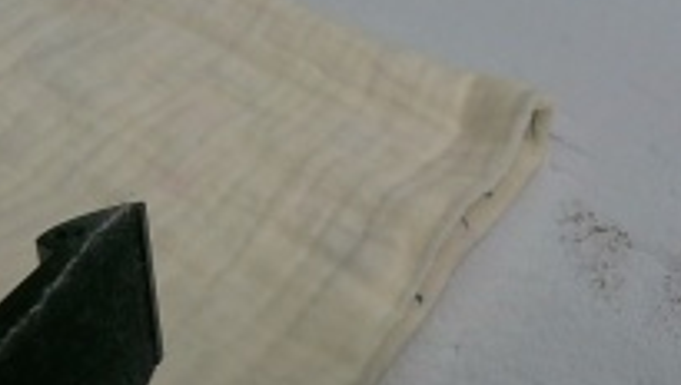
- less depth (the point at (456, 154) vs the point at (576, 297)): The point at (576, 297).
- depth to the point at (303, 227): 17.6 cm.
- distance between the point at (596, 207) and the point at (503, 257): 2.9 cm.
- camera-to-point at (396, 333) distance: 15.5 cm.
- Distance (the point at (576, 297), the point at (396, 333)): 4.1 cm.
